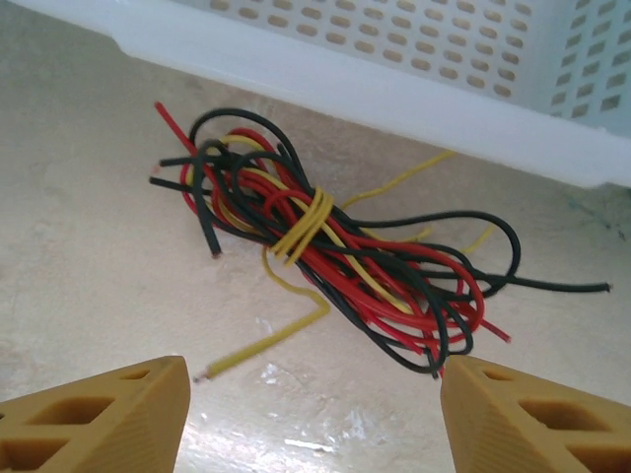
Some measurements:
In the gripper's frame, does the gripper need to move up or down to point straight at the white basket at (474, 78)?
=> up
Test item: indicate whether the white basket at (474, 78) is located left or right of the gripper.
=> right
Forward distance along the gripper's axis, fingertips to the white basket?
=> roughly 0.157 m
